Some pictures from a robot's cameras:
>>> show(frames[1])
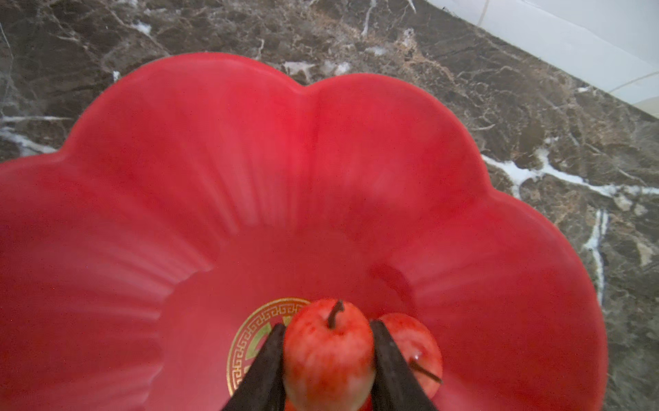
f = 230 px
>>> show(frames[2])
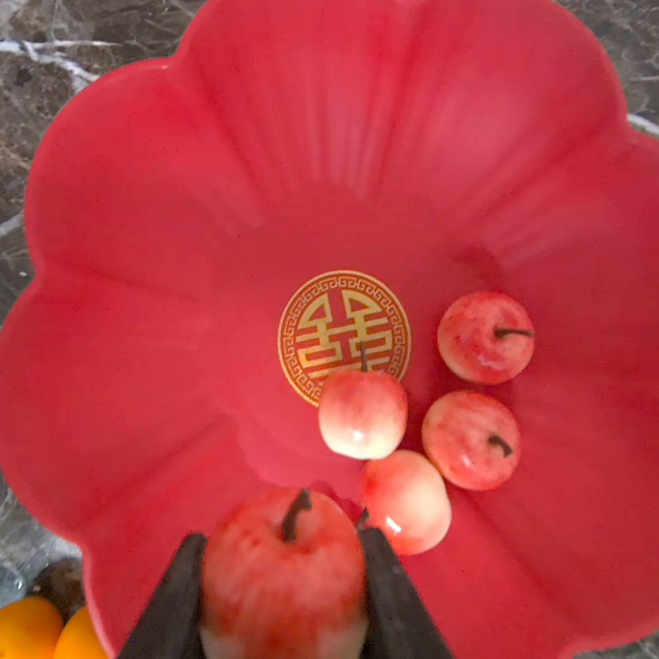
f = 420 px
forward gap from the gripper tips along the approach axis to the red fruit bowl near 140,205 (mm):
106
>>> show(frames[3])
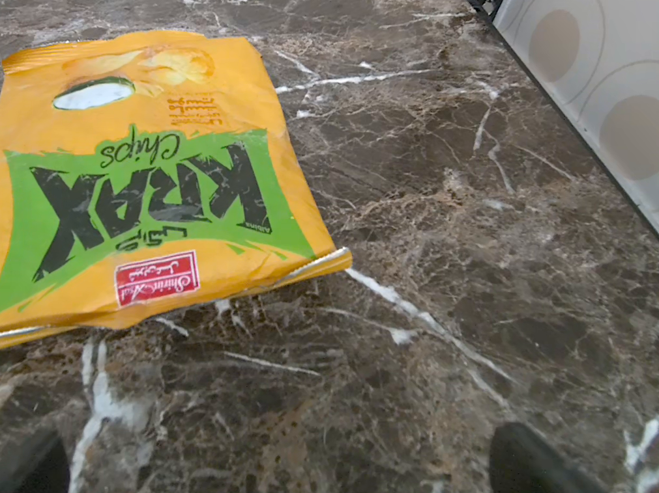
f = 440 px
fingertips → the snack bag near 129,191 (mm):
136
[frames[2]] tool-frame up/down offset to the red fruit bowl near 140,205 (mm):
50 up
